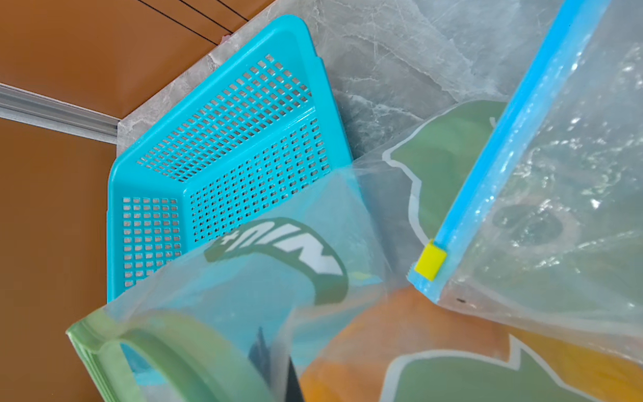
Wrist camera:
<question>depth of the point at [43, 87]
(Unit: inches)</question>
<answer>That's 21.6 inches.</answer>
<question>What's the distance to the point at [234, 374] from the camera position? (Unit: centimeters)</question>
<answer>The depth is 7.8 centimeters.</answer>
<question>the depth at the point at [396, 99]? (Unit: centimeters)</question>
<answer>That's 35.2 centimeters.</answer>
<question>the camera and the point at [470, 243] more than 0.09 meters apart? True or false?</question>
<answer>true</answer>
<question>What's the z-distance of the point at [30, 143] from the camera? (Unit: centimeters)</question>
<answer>I'd say 57.3 centimeters.</answer>
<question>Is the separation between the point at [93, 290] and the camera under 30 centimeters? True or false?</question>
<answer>false</answer>
